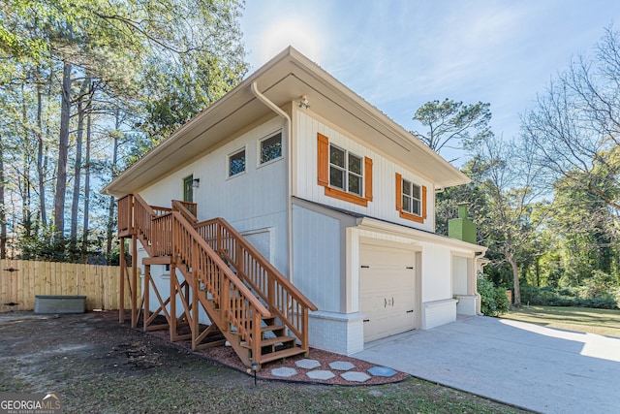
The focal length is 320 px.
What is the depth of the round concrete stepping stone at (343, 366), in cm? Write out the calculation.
Edges: (328, 364), (355, 366)
Physical span ≈ 38.5 cm
Span in the image = √((355 - 328)² + (366 - 364)²) = 27 px
Depth = focal length × physical span / span in the image = 320 × 38.5 / 27 = 456.3 cm
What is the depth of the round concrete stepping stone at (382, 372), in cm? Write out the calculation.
Edges: (367, 370), (397, 372)
Physical span ≈ 41.0 cm
Span in the image = √((397 - 367)² + (372 - 370)²) = 30 px
Depth = focal length × physical span / span in the image = 320 × 41.0 / 30 = 437.3 cm
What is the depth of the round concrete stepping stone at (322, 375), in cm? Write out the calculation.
Edges: (306, 374), (335, 375)
Physical span ≈ 38.8 cm
Span in the image = √((335 - 306)² + (375 - 374)²) = 29 px
Depth = focal length × physical span / span in the image = 320 × 38.8 / 29 = 428.1 cm
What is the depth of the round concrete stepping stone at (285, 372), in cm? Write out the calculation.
Edges: (270, 372), (297, 372)
Physical span ≈ 36.0 cm
Span in the image = 297 - 270 = 27 px
Depth = focal length × physical span / span in the image = 320 × 36.0 / 27 = 426.7 cm
